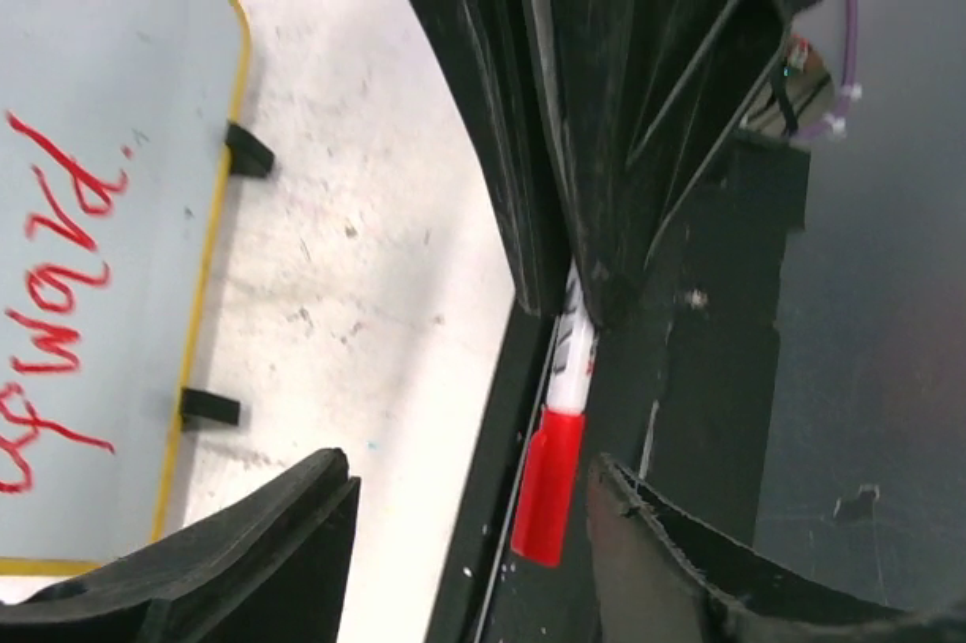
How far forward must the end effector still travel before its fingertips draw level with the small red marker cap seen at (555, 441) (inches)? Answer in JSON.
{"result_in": 0.6}
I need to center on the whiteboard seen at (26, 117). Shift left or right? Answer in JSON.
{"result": "left"}
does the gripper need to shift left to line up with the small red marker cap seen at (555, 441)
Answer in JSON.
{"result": false}
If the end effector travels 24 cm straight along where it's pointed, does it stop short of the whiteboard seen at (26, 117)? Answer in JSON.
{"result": false}
